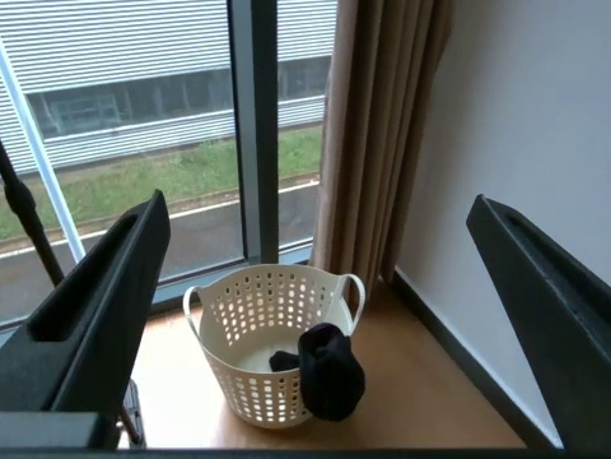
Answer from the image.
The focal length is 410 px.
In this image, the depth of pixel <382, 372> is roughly 132.7 centimeters.
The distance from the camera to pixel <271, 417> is 108.7 centimeters.
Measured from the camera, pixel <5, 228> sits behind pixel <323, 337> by 18.5 centimeters.
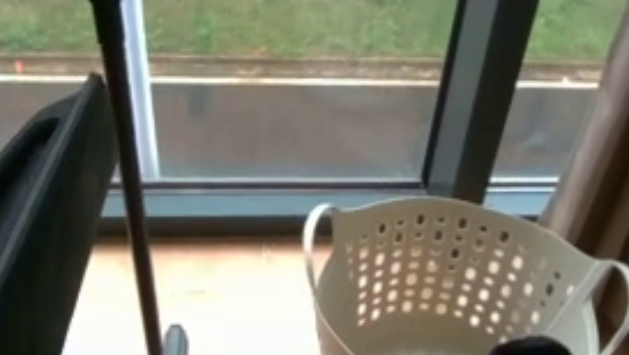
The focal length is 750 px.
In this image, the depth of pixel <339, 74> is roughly 143.5 centimeters.
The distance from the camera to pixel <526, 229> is 118.3 centimeters.
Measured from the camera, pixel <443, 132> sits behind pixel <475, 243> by 19.9 centimeters.
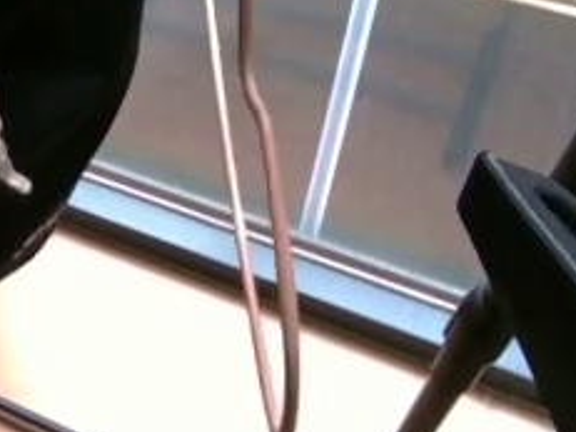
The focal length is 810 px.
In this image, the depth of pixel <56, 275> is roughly 140.1 centimeters.
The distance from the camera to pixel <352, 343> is 142.1 centimeters.
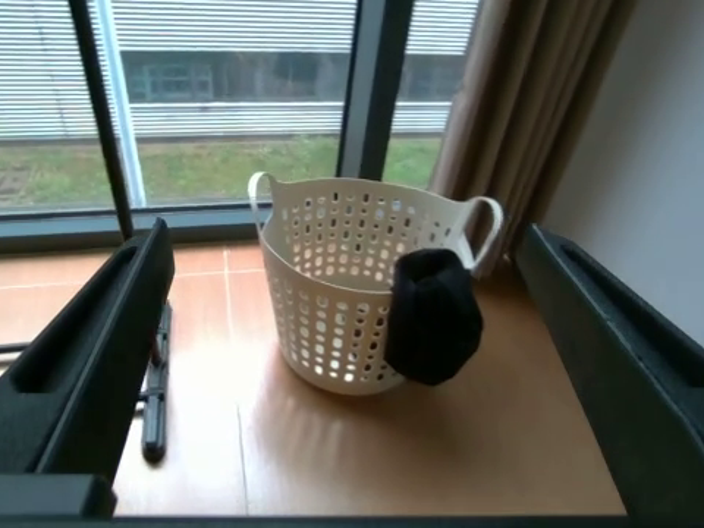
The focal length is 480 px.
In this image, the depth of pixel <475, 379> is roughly 108.3 centimeters.
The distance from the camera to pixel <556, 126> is 105.3 centimeters.
